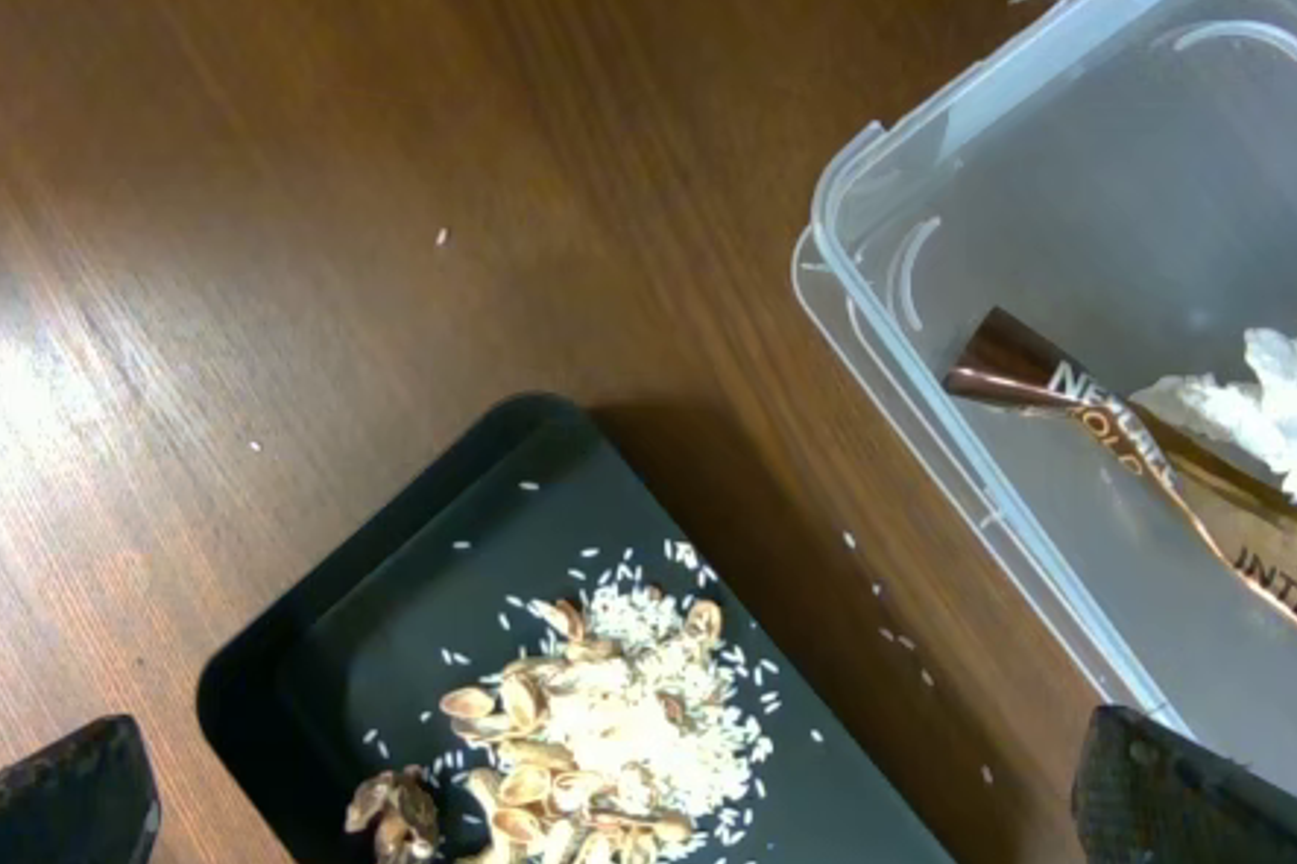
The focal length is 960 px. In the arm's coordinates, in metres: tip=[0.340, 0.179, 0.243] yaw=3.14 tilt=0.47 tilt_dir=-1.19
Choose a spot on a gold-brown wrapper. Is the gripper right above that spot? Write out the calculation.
Gold-brown wrapper: at (1269, 531)
Going straight down, the gripper lands at: (751, 509)
Offset right in the picture ≈ 0.155 m
Offset up in the picture ≈ 0.000 m
Picture right, in the arm's axes = (cos(yaw), sin(yaw)) = (cos(3.14), sin(3.14)) = (-1.000, 0.002)
Picture up, in the arm's axes = (-sin(yaw), cos(yaw)) = (-0.002, -1.000)
Move = offset right × picture right + offset up × picture up = 0.155 × (-1.000, 0.002) + 0.000 × (-0.002, -1.000) = (-0.155, 0.000) m
Goal = tip + move = (0.340, 0.179) + (-0.155, 0.000) = (0.185, 0.179) m
Distance to move = √((-0.155)² + 0.000²) = 0.155 m
Lined up (within 0.02 m)? 0.155 ≥ 0.02, so no
